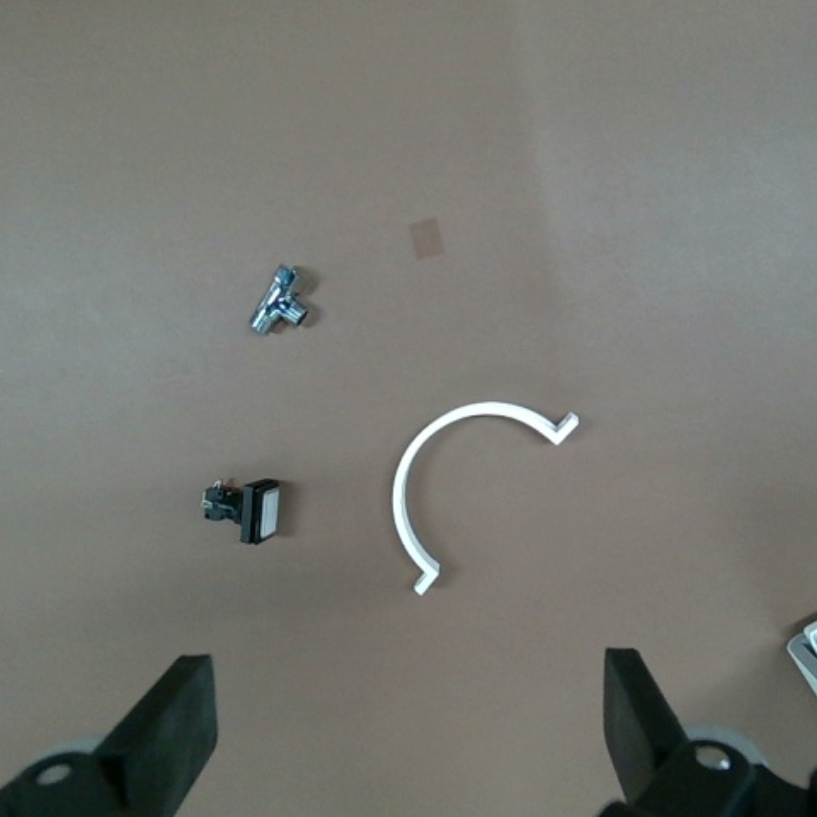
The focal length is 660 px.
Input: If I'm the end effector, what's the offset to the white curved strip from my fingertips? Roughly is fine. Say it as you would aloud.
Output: Right by one inch, then up by one inch, then forward by fifteen inches.
